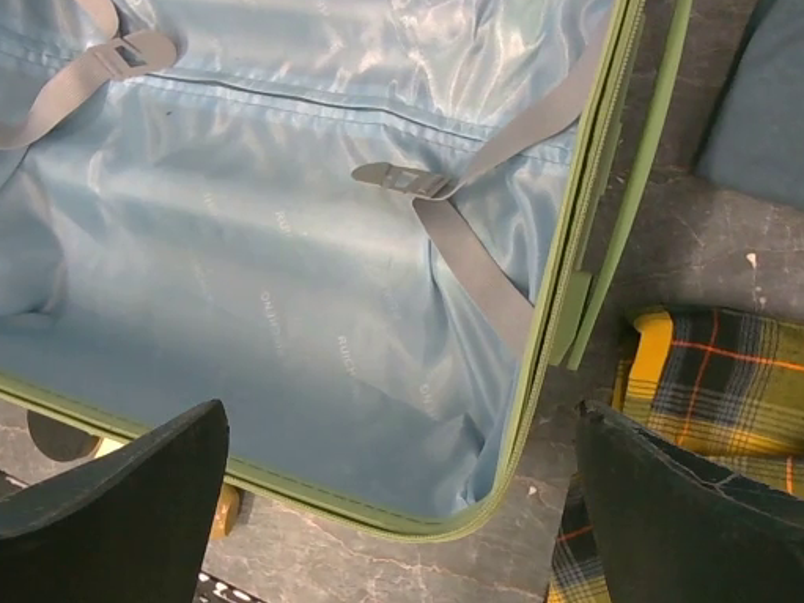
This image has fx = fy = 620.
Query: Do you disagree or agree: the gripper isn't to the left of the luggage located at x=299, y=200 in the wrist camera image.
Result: Agree.
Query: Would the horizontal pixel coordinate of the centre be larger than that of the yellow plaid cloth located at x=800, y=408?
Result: No.
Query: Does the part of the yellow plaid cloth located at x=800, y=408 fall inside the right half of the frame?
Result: Yes.
